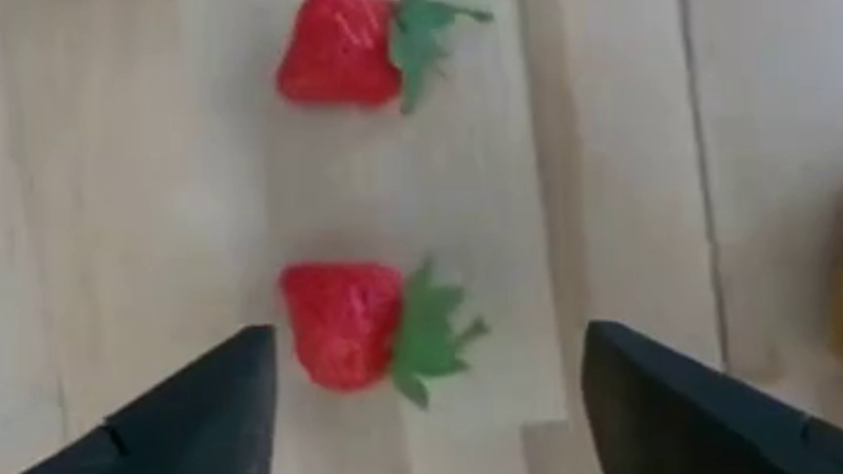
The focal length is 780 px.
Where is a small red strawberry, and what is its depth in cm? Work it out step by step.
Position in the image: (365, 51)
Edges: (279, 86), (461, 7)
Apparent span = sqrt((461 - 279)^2 + (86 - 7)^2) = 198 px
Real span: about 4.7 cm
Depth = focal length * real span / apparent span = 780 * 4.7 / 198 = 18.5 cm
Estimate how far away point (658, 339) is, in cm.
20.5
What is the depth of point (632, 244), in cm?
20.4
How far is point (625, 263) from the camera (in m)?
0.20
